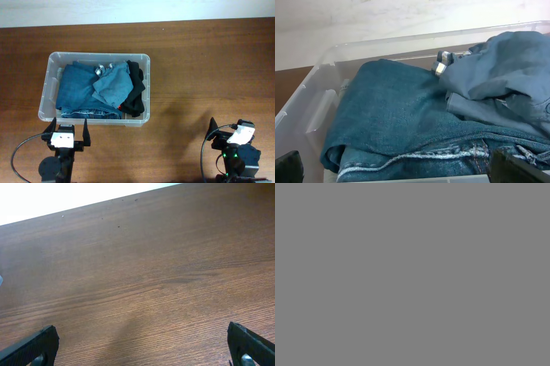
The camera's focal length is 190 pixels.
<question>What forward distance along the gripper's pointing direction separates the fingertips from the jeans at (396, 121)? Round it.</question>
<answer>~11 cm</answer>
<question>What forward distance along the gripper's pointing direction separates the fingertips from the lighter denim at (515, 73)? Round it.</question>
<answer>~12 cm</answer>
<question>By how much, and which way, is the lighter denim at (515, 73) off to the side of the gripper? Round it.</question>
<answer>right by 13 cm</answer>
